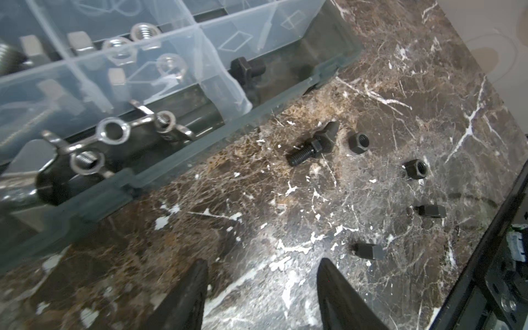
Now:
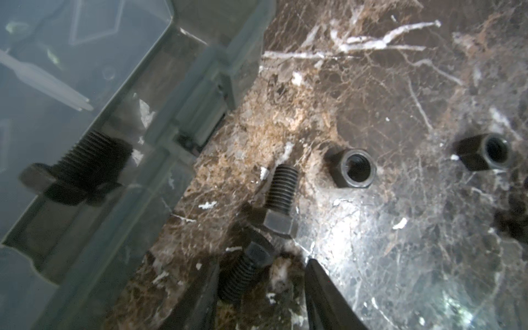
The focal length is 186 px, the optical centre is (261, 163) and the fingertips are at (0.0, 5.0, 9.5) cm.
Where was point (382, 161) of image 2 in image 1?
[372, 149]
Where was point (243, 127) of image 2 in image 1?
[316, 100]
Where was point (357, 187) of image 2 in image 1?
[361, 148]
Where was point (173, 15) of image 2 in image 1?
[303, 36]
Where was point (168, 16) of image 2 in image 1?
[301, 35]
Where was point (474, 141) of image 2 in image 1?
[413, 161]
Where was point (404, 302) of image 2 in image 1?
[366, 215]
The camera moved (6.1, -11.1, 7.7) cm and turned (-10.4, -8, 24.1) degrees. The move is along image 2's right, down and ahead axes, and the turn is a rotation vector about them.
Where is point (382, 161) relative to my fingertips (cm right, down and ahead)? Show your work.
Same point in image 1: (372, 149)
Lens distortion: small
Corrected for the turn = (372, 149) rotated by (10.4, 8, -24.1) degrees = (392, 54)
Shift in y = 54 - 161 = -107 px
Pixels from centre = 54 - 163 = -109 px
Depth = (focal length × move down - pixels from centre × move ahead) / shift = (186 × (-11.1) - (-109) × 7.7) / (-107) = (-2064.6 - (-839.3)) / (-107) = -1225.3 / (-107) = 11.5 cm
Right of the camera = (x - centre x) × depth / focal length = (382 - 261) × 11.5 / 186 = 7.5 cm
Down from the camera = (y - centre y) × depth / focal length = (161 - 163) × 11.5 / 186 = -0.1 cm
Offset = (right, down, depth) - fingertips = (7.5, -0.1, 11.5) - (0.0, 5.0, 9.5) = (7.5, -5.1, 2.0) cm
Between the fingers? no
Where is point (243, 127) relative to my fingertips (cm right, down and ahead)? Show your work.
Same point in image 1: (316, 100)
Lens distortion: small
Corrected for the turn = (316, 100) rotated by (10.4, 8, -24.1) degrees = (308, 30)
Shift in y = 30 - 127 = -97 px
Pixels from centre = 30 - 163 = -133 px
Depth = (focal length × move down - pixels from centre × move ahead) / shift = (186 × (-11.1) - (-133) × 7.7) / (-97) = (-2064.6 - (-1024.1)) / (-97) = -1040.5 / (-97) = 10.7 cm
Right of the camera = (x - centre x) × depth / focal length = (243 - 261) × 10.7 / 186 = -1.0 cm
Down from the camera = (y - centre y) × depth / focal length = (127 - 163) × 10.7 / 186 = -2.1 cm
Offset = (right, down, depth) - fingertips = (-1.0, -2.1, 10.7) - (0.0, 5.0, 9.5) = (-1.0, -7.1, 1.2) cm
Between the fingers? no
